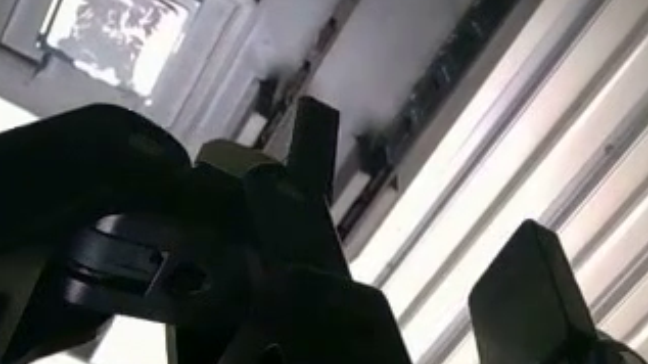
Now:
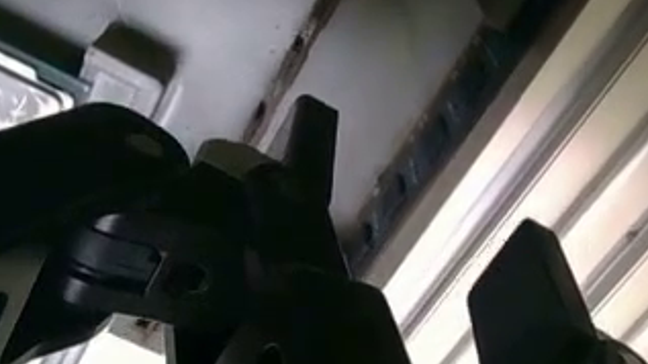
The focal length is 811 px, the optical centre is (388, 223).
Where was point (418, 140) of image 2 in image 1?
[447, 52]
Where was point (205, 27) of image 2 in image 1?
out of view
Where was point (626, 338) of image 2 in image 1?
[605, 230]
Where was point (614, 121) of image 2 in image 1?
[598, 47]
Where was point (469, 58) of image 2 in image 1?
out of view
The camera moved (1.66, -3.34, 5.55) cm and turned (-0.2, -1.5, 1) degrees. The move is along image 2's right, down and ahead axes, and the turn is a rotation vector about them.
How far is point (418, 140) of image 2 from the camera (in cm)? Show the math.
Same point in image 1: (447, 52)
Lens distortion: small
Corrected for the turn = (447, 52) rotated by (0.2, 1.5, -1) degrees = (465, 47)
Disparity in y = 47 - 140 = -93 px
Pixels from centre = 47 - 223 = -176 px
Depth = (focal length · move down - pixels from centre · move ahead) / disparity = (811 · (-3.34) - (-176) · 5.55) / (-93) = (-2708.74 - (-976.8)) / (-93) = -1731.94 / (-93) = 18.6 cm
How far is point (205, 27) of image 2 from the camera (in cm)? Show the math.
Same point in image 1: out of view, so can't triangulate
Depth by eye ≈ 18.0 cm
